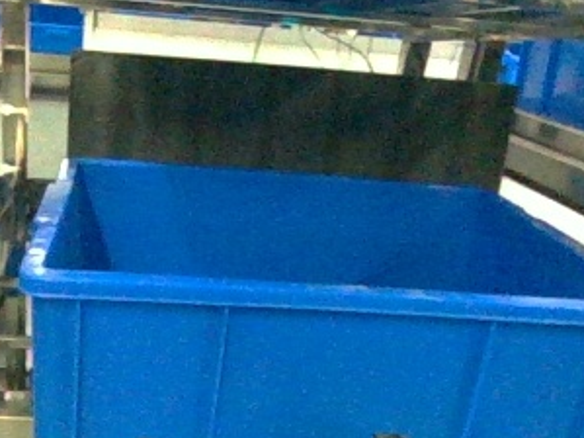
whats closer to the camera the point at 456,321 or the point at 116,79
The point at 456,321 is nearer.

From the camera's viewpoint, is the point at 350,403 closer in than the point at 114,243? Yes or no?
yes

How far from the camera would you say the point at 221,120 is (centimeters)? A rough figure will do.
About 82 centimetres.

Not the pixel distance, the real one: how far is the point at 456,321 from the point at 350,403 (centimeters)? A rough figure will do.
Estimated: 9 centimetres.

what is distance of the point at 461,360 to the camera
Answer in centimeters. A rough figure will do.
Maybe 55 centimetres.

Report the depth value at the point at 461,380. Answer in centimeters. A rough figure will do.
That's 56 centimetres.

